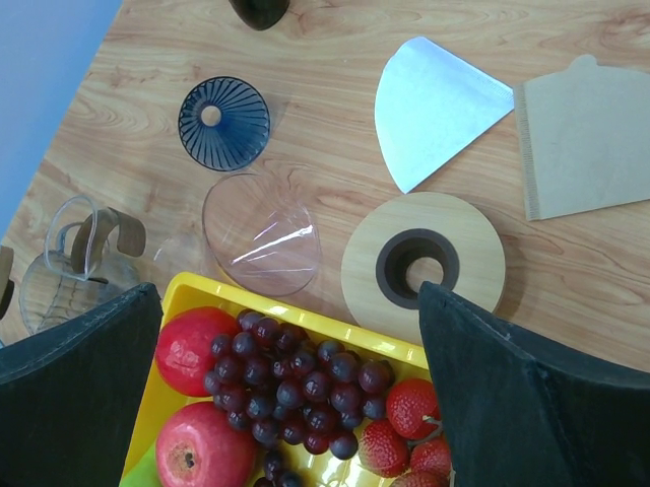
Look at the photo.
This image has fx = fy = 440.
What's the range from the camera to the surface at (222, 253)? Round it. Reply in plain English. Roughly 18 inches.
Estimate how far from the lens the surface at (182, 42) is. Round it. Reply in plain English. The depth is 24 inches.
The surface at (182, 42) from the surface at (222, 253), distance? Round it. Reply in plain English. I'd say 14 inches.
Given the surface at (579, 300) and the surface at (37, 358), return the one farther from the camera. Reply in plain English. It would be the surface at (579, 300).
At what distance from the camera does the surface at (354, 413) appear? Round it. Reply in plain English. Its depth is about 12 inches.
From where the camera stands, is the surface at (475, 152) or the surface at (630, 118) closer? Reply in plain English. the surface at (630, 118)
